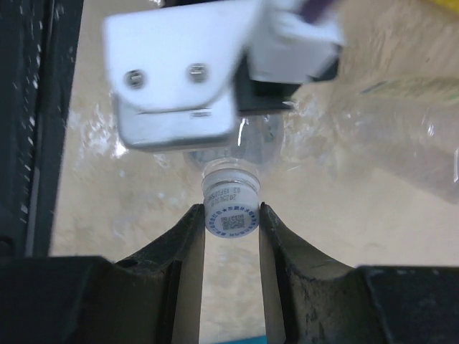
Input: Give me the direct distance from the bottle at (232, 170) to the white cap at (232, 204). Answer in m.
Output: Looks like 0.020 m.
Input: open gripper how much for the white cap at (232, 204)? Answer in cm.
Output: About 2.8 cm, judging by the image.
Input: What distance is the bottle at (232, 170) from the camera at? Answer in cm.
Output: I'd estimate 15.0 cm.
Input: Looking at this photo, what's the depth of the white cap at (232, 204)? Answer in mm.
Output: I'd estimate 140 mm.
